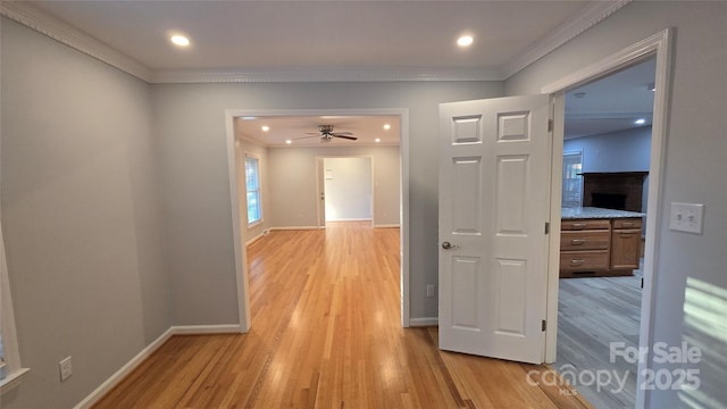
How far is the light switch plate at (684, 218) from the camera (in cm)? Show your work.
Opposite edges: (669, 218), (703, 218)
Real size ~ 15.0 cm
Size in pixels = 703 - 669 = 34 px
Focal length ~ 280 px
Distance from the camera = focal length * real size / size in pixels = 280 * 15.0 / 34 = 123.5 cm
